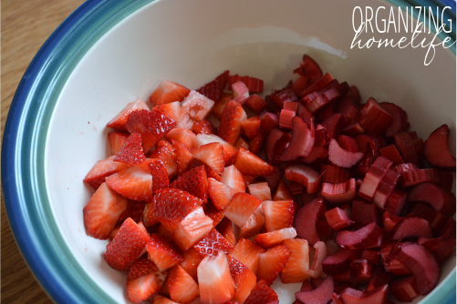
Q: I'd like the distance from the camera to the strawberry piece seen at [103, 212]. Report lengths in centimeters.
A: 21.0 centimeters.
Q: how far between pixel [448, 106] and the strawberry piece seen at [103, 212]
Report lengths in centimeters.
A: 16.2 centimeters.
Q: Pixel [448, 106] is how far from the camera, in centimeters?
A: 21.9 centimeters.
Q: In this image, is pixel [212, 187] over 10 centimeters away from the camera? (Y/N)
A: Y.
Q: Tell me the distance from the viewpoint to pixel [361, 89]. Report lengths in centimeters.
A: 25.1 centimeters.
